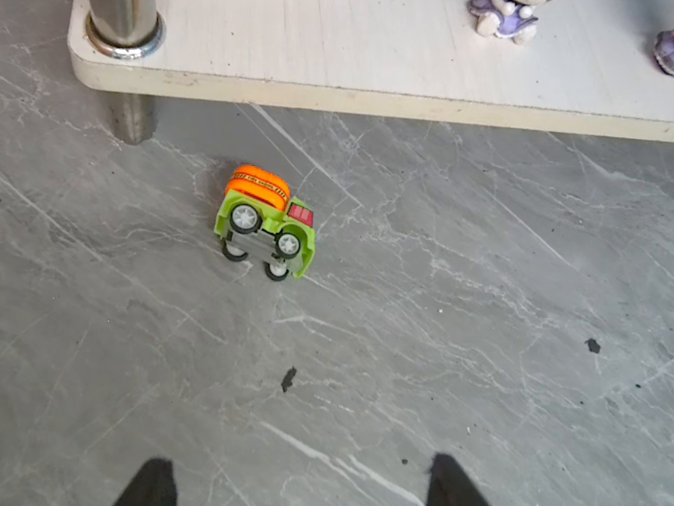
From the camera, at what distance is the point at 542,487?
253 millimetres

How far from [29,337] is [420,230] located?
0.19 m

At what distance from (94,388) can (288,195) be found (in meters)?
0.11

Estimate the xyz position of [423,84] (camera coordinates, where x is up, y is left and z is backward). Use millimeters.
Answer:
(73, -39, -231)

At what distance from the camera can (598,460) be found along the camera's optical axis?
0.872ft

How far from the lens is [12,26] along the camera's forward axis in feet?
0.82

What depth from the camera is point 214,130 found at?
265 mm

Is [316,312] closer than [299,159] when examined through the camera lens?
Yes

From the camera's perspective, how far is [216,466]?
21.3 centimetres

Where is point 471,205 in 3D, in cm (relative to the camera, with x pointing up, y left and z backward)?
(2.7, -7.6, -29.8)

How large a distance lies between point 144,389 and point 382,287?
12.0 centimetres

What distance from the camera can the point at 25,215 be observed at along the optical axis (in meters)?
0.22

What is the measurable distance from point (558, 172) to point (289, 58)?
0.20m

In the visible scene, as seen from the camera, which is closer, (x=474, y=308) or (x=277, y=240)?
(x=277, y=240)

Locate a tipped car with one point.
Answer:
(264,221)

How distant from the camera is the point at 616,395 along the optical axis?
28.2cm

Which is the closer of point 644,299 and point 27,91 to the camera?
point 27,91

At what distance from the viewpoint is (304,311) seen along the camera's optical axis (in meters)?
0.25
